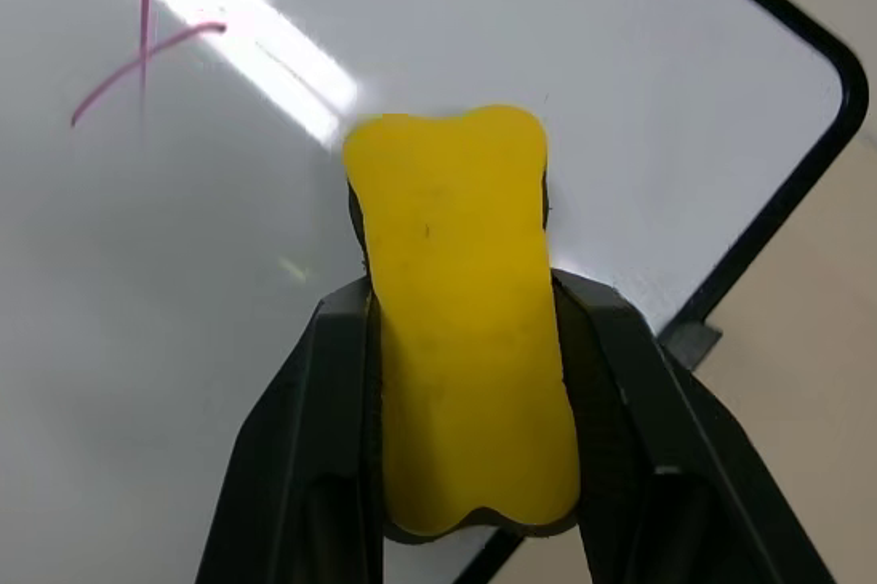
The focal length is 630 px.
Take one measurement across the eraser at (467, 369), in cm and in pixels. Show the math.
True span ≈ 5.9 cm
Endpoints: (442, 117), (482, 510)
Span in the image = sqrt((482 - 442)^2 + (510 - 117)^2) = 395 px
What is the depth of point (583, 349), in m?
0.08
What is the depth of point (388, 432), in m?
0.08
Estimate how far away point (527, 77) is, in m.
0.13
